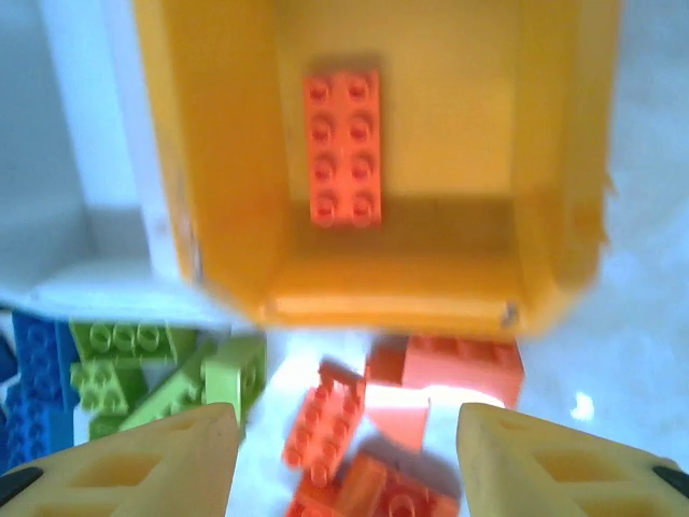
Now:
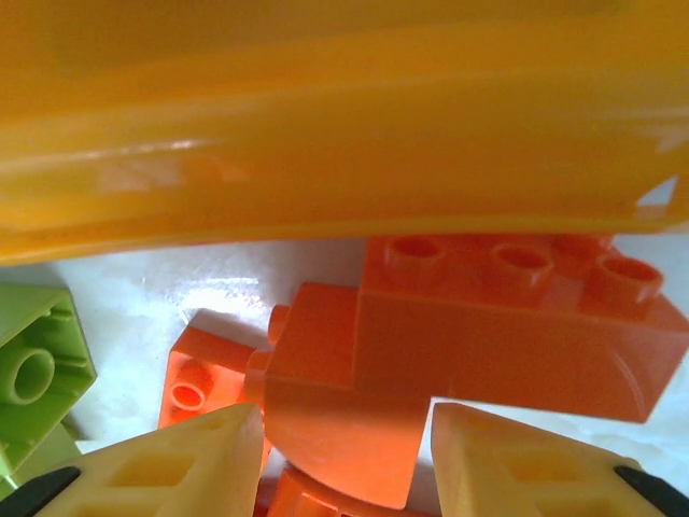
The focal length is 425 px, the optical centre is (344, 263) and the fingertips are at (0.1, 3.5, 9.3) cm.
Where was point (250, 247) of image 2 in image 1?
[355, 329]
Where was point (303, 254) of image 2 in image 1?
[376, 335]
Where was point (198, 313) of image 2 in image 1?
[325, 356]
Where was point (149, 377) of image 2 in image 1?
[289, 385]
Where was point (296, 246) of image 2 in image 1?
[374, 332]
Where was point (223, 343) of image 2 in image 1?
[337, 369]
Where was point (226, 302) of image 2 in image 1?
[339, 351]
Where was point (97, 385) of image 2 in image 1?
[266, 387]
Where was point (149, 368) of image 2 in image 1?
[293, 382]
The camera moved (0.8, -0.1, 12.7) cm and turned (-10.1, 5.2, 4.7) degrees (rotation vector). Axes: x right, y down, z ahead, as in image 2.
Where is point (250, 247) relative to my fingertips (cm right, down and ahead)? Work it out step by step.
In image 1: (355, 329)
Lens distortion: small
Corrected for the turn = (355, 329) rotated by (10.1, -5.2, -4.7) degrees = (319, 254)
Disparity in x = 319 - 250 = 69 px
Pixels from centre = 319 - 344 = -25 px
Depth = (focal length * move right - pixels from centre * move ahead) / disparity = (425 * 0.8 - (-25) * 12.7) / 69 = (340 - (-317.5)) / 69 = 657.5 / 69 = 9.5 cm
Right of the camera = (x - centre x) * depth / focal length = (250 - 344) * 9.5 / 425 = -2.1 cm
Down from the camera = (y - centre y) * depth / focal length = (247 - 263) * 9.5 / 425 = -0.4 cm
Offset = (right, down, depth) - fingertips = (-2.1, -0.4, 9.5) - (0.1, 3.5, 9.3) = (-2.2, -3.9, 0.2) cm
Between the fingers? no
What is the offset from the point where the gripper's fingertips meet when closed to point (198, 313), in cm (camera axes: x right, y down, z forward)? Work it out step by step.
In image 1: (325, 356)
Lens distortion: small
Corrected for the turn = (325, 356) rotated by (10.1, -5.2, -4.7) degrees = (291, 283)
Disparity in x = 291 - 198 = 93 px
Pixels from centre = 291 - 344 = -53 px
Depth = (focal length * move right - pixels from centre * move ahead) / disparity = (425 * 0.8 - (-53) * 12.7) / 93 = (340 - (-673.1)) / 93 = 1013.1 / 93 = 10.9 cm
Right of the camera = (x - centre x) * depth / focal length = (198 - 344) * 10.9 / 425 = -3.7 cm
Down from the camera = (y - centre y) * depth / focal length = (313 - 263) * 10.9 / 425 = 1.3 cm
Offset = (right, down, depth) - fingertips = (-3.7, 1.3, 10.9) - (0.1, 3.5, 9.3) = (-3.8, -2.2, 1.6) cm
Between the fingers? no
